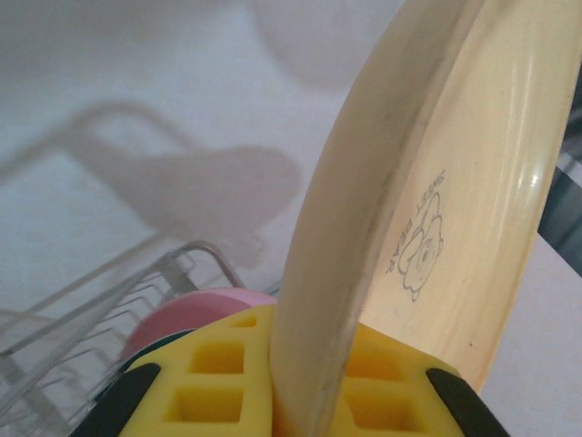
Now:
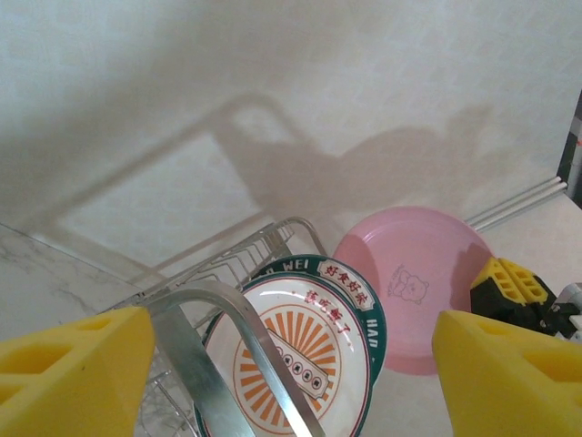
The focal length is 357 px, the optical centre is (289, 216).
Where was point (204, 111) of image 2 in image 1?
[42, 122]
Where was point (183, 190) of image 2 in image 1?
[42, 222]
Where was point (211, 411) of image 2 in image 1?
out of view
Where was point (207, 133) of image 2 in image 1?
[58, 151]
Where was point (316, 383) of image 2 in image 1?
out of view
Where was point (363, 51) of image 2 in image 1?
[256, 36]
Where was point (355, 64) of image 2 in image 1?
[248, 53]
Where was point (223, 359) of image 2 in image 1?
out of view
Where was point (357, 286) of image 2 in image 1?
hidden
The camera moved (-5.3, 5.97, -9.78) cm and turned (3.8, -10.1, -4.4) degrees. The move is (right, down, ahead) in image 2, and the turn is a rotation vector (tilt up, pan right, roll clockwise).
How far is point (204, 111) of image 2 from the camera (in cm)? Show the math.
In image 1: (42, 122)
Lens distortion: small
With the camera's turn undone = (42, 122) rotated by (-3.8, 10.1, 4.4) degrees = (135, 140)
Parallax in x = 135 - 204 = -69 px
Pixels from centre = 135 - 289 = -154 px
Depth = (focal length * move right - pixels from centre * move ahead) / parallax = (357 * (-5.3) - (-154) * (-9.78)) / (-69) = (-1892.1 - 1506.12) / (-69) = -3398.22 / (-69) = 49.2 cm
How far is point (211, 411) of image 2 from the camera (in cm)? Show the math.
In image 1: out of view, so can't triangulate
Depth ~ 25.3 cm
